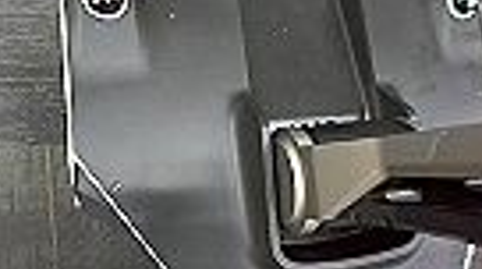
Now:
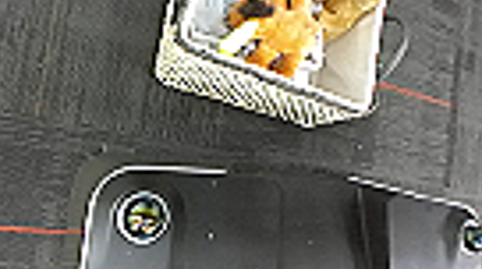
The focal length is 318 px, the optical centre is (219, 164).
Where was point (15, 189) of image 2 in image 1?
[33, 70]
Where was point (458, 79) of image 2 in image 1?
out of view
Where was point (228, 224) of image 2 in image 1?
[187, 5]
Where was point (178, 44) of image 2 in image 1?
out of view
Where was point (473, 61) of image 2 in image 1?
out of view
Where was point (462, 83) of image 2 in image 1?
out of view
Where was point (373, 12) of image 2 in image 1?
out of view
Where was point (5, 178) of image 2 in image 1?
[22, 62]
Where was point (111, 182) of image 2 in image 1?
out of view
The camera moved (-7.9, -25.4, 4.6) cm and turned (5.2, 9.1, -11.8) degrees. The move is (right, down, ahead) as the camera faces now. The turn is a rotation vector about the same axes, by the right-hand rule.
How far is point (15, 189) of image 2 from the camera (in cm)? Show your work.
In image 1: (33, 70)
Lens distortion: small
Without the rotation = (33, 70) rotated by (-5.2, -9.1, 11.8) degrees = (-12, 48)
Shift in y = 48 − 189 = -141 px
Pixels from centre = 48 − 164 = -116 px
Depth = (focal length × move down − pixels from centre × move ahead) ÷ shift = (318 × (-25.4) − (-116) × 4.6) ÷ (-141) = (-8077.2 − (-533.6)) ÷ (-141) = -7543.6 ÷ (-141) = 53.5 cm
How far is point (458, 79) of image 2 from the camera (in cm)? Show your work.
In image 1: out of view, so can't triangulate
Depth by eye ≈ 95.5 cm
